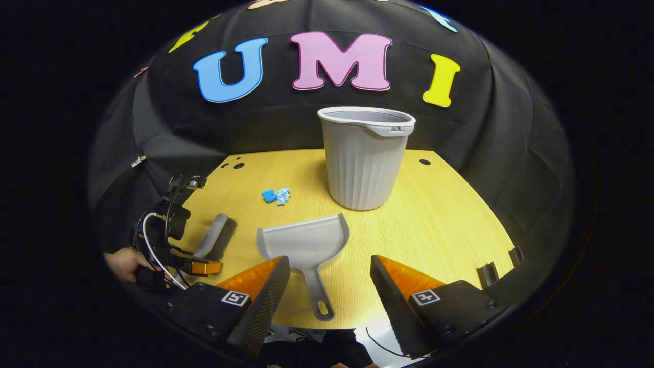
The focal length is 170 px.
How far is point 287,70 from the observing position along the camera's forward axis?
1.387ft

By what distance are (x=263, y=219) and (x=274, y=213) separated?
0.03 m

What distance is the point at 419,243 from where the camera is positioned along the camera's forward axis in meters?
0.32

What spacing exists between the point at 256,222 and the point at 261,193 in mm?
127

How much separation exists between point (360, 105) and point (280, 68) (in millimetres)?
347

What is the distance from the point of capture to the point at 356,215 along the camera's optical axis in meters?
0.40

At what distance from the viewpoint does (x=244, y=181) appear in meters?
0.55

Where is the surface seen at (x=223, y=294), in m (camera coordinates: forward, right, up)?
(0.061, -0.062, -0.071)

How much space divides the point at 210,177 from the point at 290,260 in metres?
0.58

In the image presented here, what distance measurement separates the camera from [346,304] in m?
0.22

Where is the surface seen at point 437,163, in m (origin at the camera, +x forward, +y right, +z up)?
(0.615, 0.494, 0.127)

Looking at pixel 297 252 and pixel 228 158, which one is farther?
pixel 228 158

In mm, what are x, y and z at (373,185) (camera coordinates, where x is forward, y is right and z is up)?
(357, 102, 6)

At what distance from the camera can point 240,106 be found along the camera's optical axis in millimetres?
515

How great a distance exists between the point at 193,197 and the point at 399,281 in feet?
2.22

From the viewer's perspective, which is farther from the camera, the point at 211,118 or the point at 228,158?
the point at 228,158

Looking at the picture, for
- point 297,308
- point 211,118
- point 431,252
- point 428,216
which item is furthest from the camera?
point 211,118

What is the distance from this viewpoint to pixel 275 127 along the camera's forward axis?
0.62 meters

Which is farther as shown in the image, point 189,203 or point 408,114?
point 408,114

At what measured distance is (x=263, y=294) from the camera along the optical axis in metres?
0.08

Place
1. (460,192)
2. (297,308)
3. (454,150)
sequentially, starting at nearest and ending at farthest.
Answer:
1. (297,308)
2. (460,192)
3. (454,150)

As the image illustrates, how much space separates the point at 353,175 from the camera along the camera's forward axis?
34.8 cm

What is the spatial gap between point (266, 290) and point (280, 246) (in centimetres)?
26.9
